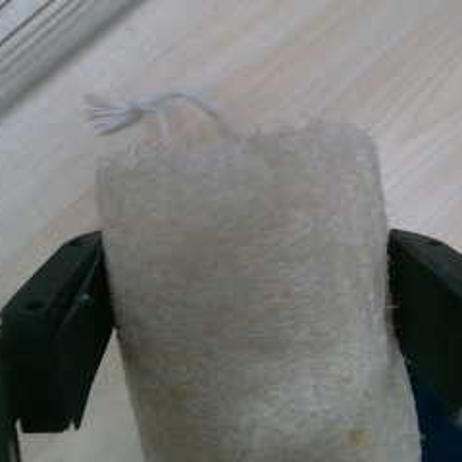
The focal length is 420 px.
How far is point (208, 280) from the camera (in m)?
0.07
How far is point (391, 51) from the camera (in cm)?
18.1
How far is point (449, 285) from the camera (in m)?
0.07
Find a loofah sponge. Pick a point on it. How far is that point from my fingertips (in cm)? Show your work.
Where the fingertips would meet: at (245, 258), depth ~ 11.4 cm
Loofah sponge: at (245, 226), depth ~ 7.3 cm
Ahead = object depth - fingertip depth = 7.3 - 11.4 = -4.1 cm
Right of the fingertips ~ -0.3 cm
Down from the fingertips ~ -0.8 cm
Total distance = sqrt(ahead**2 + right**2 + down**2) = sqrt((-4.1)**2 + (-0.3)**2 + (-0.8)**2) = 4.2 cm
